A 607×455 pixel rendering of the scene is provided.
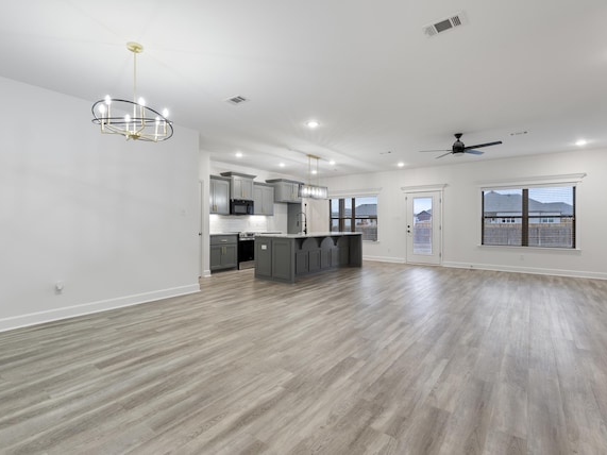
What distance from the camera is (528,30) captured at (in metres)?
2.66

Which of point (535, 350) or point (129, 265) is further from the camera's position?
point (129, 265)

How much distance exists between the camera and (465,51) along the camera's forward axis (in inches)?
117

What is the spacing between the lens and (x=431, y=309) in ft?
14.4

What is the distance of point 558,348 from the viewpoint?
10.1ft

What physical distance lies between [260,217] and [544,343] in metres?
7.37

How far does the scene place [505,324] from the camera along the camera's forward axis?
3774mm

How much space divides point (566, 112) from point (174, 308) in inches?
253

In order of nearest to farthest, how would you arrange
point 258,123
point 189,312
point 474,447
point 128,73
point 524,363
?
point 474,447 → point 524,363 → point 128,73 → point 189,312 → point 258,123

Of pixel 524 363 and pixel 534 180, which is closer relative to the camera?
pixel 524 363

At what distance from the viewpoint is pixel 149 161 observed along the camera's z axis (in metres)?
4.68

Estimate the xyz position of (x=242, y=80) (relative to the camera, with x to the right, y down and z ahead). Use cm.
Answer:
(-71, -171, 350)

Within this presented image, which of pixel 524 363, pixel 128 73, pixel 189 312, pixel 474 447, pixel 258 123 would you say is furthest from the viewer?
pixel 258 123

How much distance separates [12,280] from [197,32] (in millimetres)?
3478

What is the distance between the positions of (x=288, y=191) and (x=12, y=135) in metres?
6.79

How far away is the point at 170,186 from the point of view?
4.97 meters

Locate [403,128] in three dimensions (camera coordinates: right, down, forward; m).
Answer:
(1.73, -1.73, 5.35)

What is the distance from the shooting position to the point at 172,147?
498cm

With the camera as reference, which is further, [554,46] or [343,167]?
[343,167]

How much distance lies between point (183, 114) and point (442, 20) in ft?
11.7

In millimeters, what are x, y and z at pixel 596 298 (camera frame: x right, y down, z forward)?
(4788, 1155, 5130)

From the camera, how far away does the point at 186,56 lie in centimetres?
301

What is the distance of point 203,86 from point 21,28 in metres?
1.64
